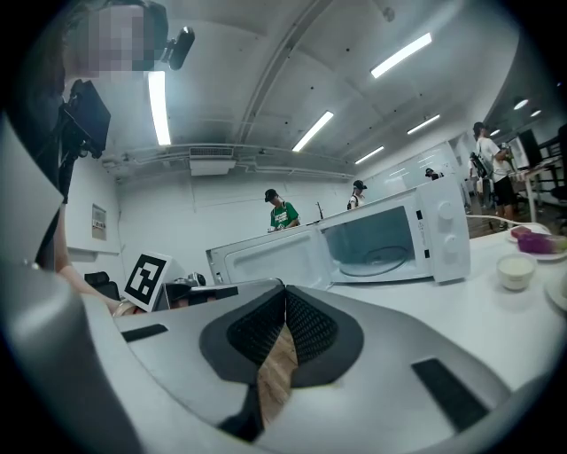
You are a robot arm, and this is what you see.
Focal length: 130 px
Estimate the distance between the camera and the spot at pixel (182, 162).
2.55 m
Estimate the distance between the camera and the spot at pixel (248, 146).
2.68 m
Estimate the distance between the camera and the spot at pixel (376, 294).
0.32 m
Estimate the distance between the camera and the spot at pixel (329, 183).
5.05 m
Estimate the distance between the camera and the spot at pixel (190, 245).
2.37 m
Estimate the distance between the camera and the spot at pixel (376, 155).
4.41 m
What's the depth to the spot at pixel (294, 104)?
2.34 m
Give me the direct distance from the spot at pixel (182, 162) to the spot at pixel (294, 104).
2.90 m
